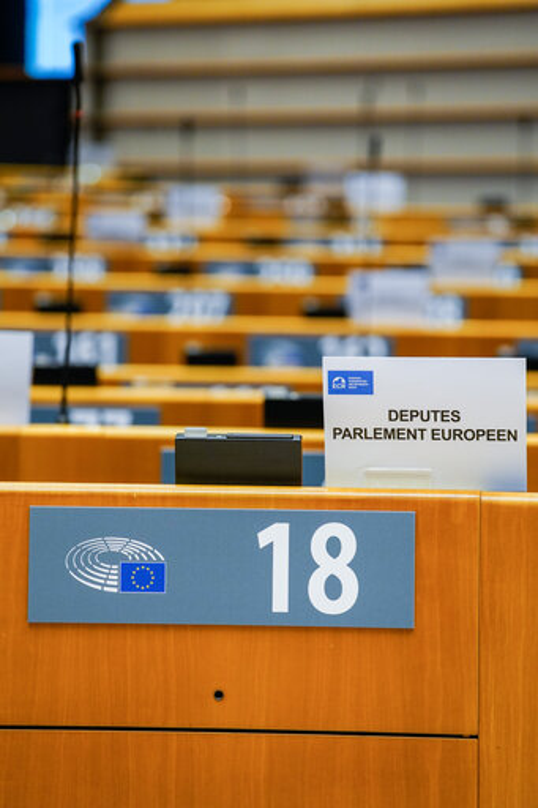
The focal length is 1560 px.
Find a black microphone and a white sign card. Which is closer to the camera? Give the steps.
Black microphone: at (71, 229), depth ≈ 192.9 cm
White sign card: at (425, 423), depth ≈ 149.2 cm
Compare the depths: 149.2 < 192.9
Answer: white sign card
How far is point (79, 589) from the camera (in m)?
1.420
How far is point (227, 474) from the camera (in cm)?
147.2
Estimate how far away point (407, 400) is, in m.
1.492
